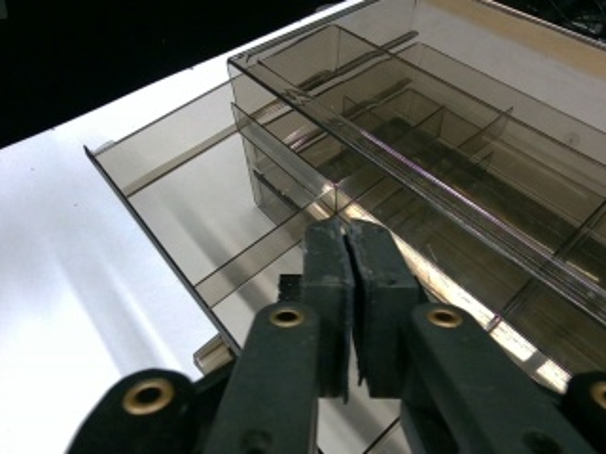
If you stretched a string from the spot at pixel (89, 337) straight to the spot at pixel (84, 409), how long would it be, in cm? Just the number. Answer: 3.6
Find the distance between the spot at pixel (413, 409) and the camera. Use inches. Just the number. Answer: 2.8
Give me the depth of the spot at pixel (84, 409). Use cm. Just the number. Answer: 19.3
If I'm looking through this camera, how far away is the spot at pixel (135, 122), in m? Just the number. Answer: 0.321
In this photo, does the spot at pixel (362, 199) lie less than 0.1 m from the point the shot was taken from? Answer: No
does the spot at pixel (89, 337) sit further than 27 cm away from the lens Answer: No
